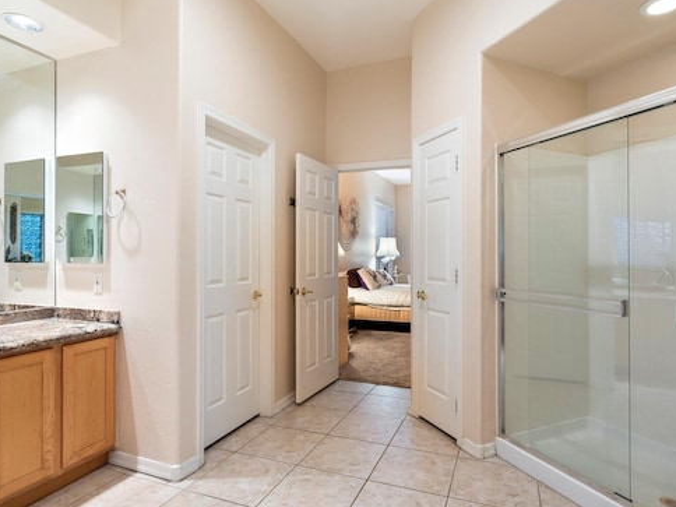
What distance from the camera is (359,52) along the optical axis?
3.66 meters

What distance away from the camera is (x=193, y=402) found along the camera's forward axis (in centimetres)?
231

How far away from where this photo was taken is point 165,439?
88.0 inches

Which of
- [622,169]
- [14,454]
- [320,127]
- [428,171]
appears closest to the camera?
[14,454]

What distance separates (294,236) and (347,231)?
3.61 m

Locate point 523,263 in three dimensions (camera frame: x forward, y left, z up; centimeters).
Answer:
(249, -119, -6)

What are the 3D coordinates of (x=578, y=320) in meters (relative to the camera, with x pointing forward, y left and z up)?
(2.45, -1.54, -0.43)

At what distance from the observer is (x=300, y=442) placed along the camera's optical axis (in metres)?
2.66

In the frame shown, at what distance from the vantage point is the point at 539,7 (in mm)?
2037

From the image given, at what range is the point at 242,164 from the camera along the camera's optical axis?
2.94 m

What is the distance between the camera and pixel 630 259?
2180mm

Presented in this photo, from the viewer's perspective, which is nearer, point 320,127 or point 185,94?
point 185,94

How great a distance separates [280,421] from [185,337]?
1.17 meters

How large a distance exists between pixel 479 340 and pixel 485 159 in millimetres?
1137

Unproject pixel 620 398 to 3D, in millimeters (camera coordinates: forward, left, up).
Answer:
(2349, -1734, -890)

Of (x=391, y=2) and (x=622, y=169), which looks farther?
(x=391, y=2)

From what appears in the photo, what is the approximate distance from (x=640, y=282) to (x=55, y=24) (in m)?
3.59

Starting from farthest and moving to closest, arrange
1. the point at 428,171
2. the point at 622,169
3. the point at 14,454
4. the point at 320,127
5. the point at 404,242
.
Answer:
the point at 404,242 > the point at 320,127 > the point at 428,171 > the point at 622,169 > the point at 14,454

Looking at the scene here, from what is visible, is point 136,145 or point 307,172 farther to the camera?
point 307,172

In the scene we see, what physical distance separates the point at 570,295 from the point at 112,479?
2.82 m

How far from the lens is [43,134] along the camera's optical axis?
2.63 m

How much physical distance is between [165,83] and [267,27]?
1.22m

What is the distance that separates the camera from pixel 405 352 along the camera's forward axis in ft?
16.2
